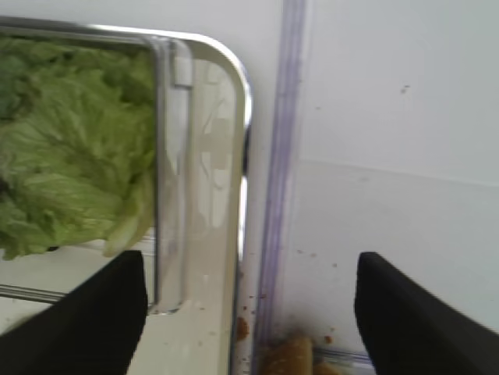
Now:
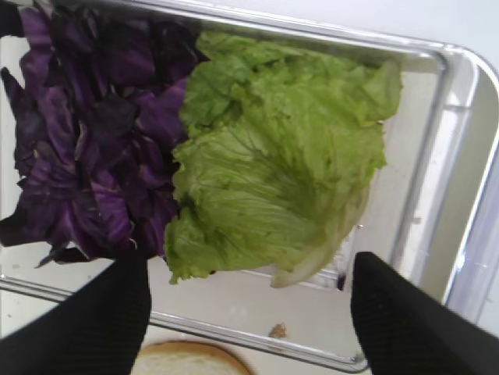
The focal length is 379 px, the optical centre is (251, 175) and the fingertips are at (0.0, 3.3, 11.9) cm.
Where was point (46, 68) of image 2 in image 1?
out of view
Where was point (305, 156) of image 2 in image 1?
[82, 136]
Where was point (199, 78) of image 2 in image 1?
out of view
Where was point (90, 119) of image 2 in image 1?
out of view
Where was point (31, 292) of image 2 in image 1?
out of view
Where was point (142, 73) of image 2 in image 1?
out of view
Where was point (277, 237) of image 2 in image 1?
[94, 212]
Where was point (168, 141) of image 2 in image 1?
out of view
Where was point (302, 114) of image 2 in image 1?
[74, 101]
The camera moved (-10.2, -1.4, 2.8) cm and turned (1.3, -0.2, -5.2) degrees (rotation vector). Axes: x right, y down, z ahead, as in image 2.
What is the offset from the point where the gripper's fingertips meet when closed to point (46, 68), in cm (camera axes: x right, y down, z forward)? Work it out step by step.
Match in image 1: out of view, so can't triangulate
Depth ≈ 17.6 cm
Right of the camera = (x - centre x) · depth / focal length = (46 - 251) · 17.6 / 379 = -9.5 cm
Down from the camera = (y - centre y) · depth / focal length = (68 - 175) · 17.6 / 379 = -5.0 cm
From the fingertips = (right, down, depth) - fingertips = (-9.5, -5.0, 17.6) - (0.0, 3.3, 11.9) = (-9.5, -8.3, 5.7) cm
Is that point where the fingertips would close? no
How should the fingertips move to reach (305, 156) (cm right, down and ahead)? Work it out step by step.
Match in image 1: (82, 136)
Lens distortion: small
Without the rotation = (82, 136) rotated by (-1.3, 0.2, 5.2) degrees = (88, 130)
Parallax in x = 88 - 305 = -217 px
Pixels from centre = 88 - 251 = -163 px
Depth = (focal length · move right - pixels from centre · move ahead) / parallax = (379 · (-10.2) - (-163) · 2.8) / (-217) = (-3865.8 - (-456.4)) / (-217) = -3409.4 / (-217) = 15.7 cm
Right of the camera = (x - centre x) · depth / focal length = (305 - 251) · 15.7 / 379 = 2.2 cm
Down from the camera = (y - centre y) · depth / focal length = (156 - 175) · 15.7 / 379 = -0.8 cm
From the fingertips = (right, down, depth) - fingertips = (2.2, -0.8, 15.7) - (0.0, 3.3, 11.9) = (2.2, -4.1, 3.8) cm
Is that point where the fingertips would close? no
